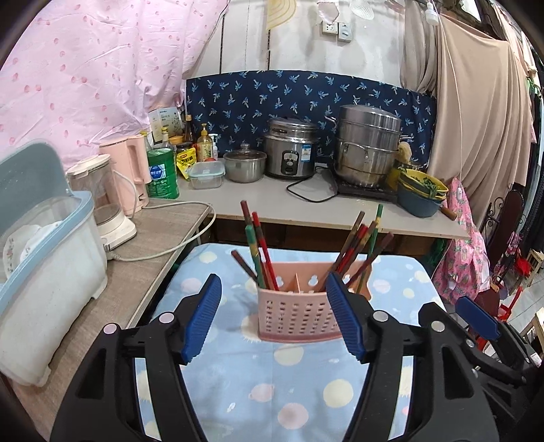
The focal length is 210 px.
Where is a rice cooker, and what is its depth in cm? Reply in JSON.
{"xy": [292, 150], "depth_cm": 82.8}
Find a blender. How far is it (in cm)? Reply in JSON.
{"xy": [101, 203], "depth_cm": 46.8}
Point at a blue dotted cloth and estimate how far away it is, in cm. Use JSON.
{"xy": [272, 391], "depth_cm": 25.1}
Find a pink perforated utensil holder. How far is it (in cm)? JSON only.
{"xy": [298, 313], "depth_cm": 28.8}
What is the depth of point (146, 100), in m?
0.720
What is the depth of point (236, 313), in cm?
38.4
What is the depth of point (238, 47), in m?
0.892
